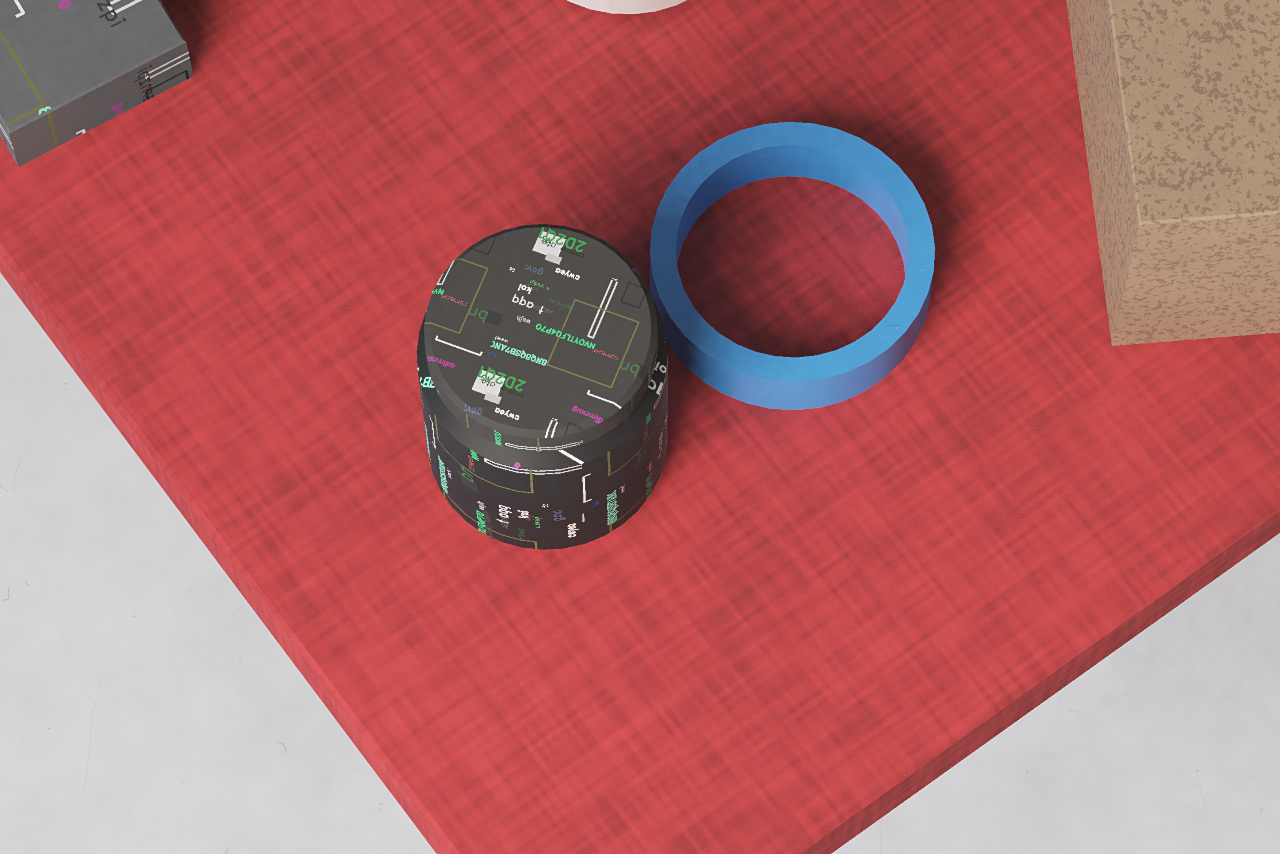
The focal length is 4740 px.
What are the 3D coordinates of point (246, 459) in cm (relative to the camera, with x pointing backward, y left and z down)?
(-154.3, 12.8, 1.1)

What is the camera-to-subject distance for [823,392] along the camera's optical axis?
1538mm

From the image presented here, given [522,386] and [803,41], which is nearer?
[522,386]

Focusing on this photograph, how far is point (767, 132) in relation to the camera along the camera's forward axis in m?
1.561

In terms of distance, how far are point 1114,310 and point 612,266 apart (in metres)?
0.181

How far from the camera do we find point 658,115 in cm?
159.0

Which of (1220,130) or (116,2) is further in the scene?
(116,2)

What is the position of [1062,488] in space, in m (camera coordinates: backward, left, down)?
(-1.538, -0.137, 0.020)

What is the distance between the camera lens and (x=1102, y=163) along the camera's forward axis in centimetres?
154.4

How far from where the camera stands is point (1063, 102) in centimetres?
159.1

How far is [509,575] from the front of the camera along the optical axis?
1528mm

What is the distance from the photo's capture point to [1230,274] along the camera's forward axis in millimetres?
1510

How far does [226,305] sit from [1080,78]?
0.294 m

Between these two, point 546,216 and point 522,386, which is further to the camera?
point 546,216

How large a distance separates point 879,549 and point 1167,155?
161 millimetres

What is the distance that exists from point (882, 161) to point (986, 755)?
0.895 metres

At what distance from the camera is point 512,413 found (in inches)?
56.92

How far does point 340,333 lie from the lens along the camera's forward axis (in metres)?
1.560

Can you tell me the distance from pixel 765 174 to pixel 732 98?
32 millimetres

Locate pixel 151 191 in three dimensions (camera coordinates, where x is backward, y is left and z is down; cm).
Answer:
(-158.0, 16.3, -7.8)

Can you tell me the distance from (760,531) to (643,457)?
0.196ft
